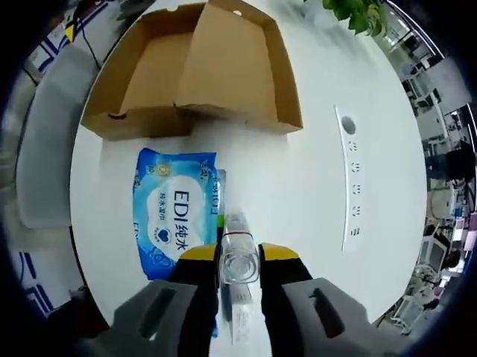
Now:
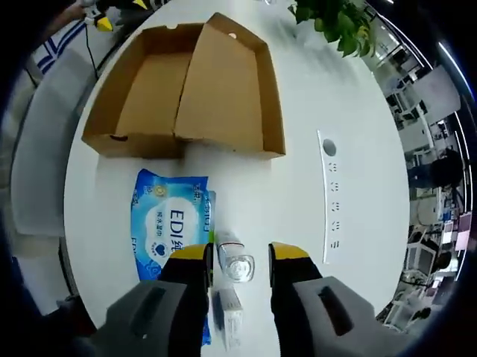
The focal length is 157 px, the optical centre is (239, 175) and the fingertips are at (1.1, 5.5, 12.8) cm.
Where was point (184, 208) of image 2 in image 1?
[189, 188]
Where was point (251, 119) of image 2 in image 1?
[263, 91]
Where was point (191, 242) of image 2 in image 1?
[198, 228]
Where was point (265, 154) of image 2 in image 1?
[280, 128]
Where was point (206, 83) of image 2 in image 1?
[210, 55]
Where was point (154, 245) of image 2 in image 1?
[157, 231]
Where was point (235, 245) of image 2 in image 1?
[241, 235]
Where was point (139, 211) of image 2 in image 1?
[140, 194]
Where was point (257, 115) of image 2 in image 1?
[269, 88]
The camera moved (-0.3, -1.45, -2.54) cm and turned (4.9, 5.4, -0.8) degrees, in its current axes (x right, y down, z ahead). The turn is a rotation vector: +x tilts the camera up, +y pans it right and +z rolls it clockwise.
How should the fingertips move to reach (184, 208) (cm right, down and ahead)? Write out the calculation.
Same point in image 1: (189, 188)
Lens distortion: too large to triangulate
Estimated depth ≈ 19.4 cm
Right of the camera ≈ -7.1 cm
Down from the camera ≈ 4.3 cm
Offset = (right, down, depth) − fingertips = (-7.1, 4.3, 19.4) − (1.1, 5.5, 12.8) = (-8.2, -1.2, 6.6) cm
Between the fingers? no
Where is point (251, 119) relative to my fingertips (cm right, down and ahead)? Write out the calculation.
Same point in image 1: (263, 91)
Lens distortion: too large to triangulate
Estimated depth ≈ 25.5 cm
Right of the camera ≈ 2.1 cm
Down from the camera ≈ -9.6 cm
Offset = (right, down, depth) − fingertips = (2.1, -9.6, 25.5) − (1.1, 5.5, 12.8) = (1.0, -15.1, 12.7) cm
Between the fingers? no
